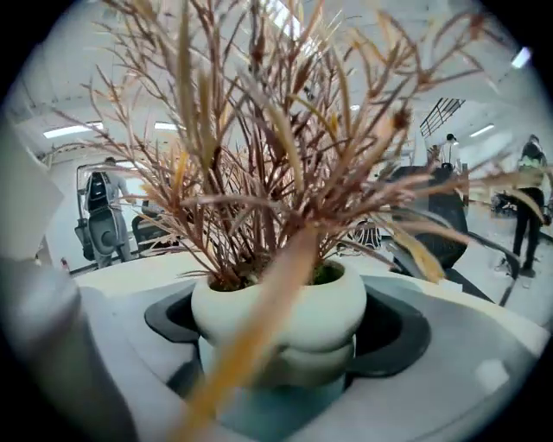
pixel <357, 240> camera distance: 1.65 m
